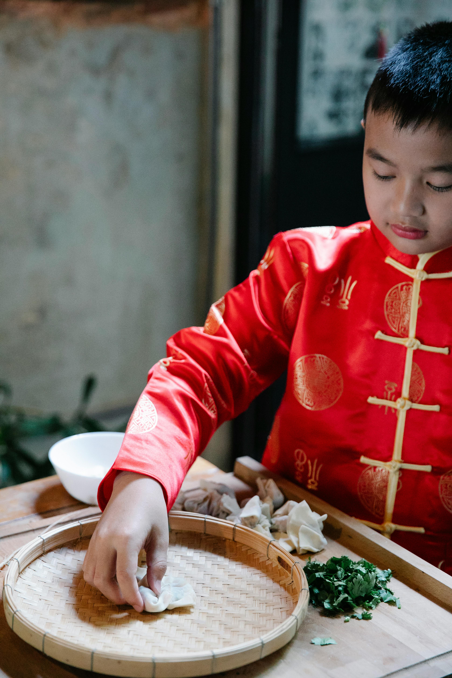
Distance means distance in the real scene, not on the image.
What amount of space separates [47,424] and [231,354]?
1.16m

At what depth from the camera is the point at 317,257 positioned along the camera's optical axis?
1103mm

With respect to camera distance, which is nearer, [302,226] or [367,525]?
[367,525]

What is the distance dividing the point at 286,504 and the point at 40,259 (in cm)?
159

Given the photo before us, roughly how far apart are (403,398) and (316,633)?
43 cm

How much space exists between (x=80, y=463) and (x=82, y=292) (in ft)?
4.28

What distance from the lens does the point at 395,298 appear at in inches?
41.2

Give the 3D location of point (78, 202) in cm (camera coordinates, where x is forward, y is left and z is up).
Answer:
(229, 53, 49)

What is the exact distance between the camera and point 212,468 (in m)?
1.16

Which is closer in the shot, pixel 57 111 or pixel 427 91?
pixel 427 91

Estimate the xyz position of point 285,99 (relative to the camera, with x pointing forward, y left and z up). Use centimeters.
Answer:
(228, -21, 86)

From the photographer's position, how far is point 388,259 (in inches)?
41.5

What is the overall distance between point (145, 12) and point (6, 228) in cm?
92

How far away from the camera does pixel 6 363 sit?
226 cm

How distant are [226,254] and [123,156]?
0.55m

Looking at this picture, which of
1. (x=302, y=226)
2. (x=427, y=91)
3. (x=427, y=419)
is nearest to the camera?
(x=427, y=91)

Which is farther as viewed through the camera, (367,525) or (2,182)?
(2,182)

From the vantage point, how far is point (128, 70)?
7.52 ft

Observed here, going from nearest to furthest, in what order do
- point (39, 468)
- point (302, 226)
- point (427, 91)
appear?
point (427, 91) → point (39, 468) → point (302, 226)

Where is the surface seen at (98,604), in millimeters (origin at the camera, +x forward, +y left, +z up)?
(741, 149, -309)

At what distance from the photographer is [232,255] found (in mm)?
2582

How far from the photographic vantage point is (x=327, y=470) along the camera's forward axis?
1097 millimetres

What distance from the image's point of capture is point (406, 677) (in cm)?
64
